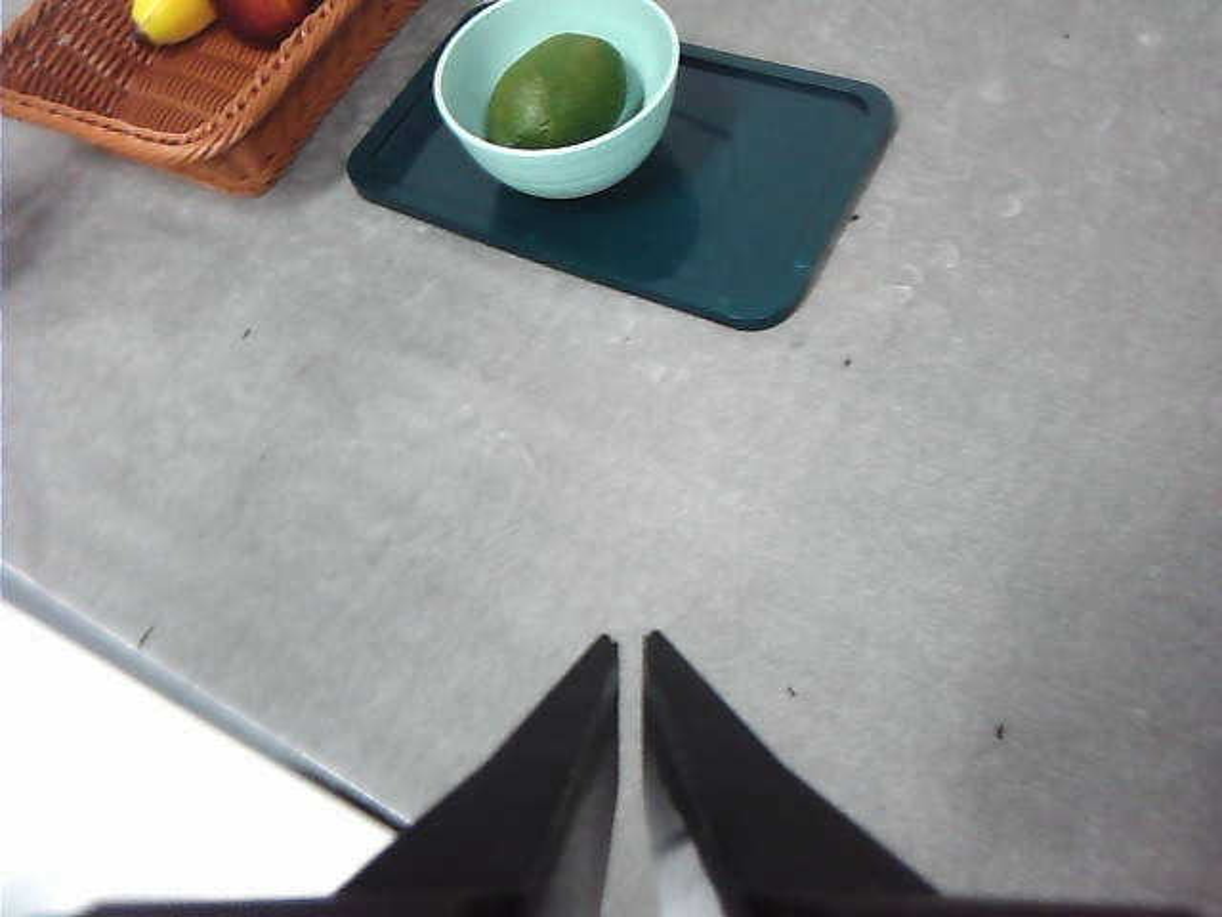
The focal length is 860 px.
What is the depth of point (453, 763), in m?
0.330
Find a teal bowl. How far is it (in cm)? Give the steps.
Location: (640, 119)
Endpoints: (434, 99), (673, 99)
Apparent span = 673 - 434 = 239 px
Real span ≈ 11.2 cm
Distance = focal length · real span / apparent span = 860 · 11.2 / 239 = 40.3 cm
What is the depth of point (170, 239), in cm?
47.9
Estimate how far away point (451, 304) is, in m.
0.434
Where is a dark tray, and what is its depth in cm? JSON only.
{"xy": [764, 191], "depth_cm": 43.8}
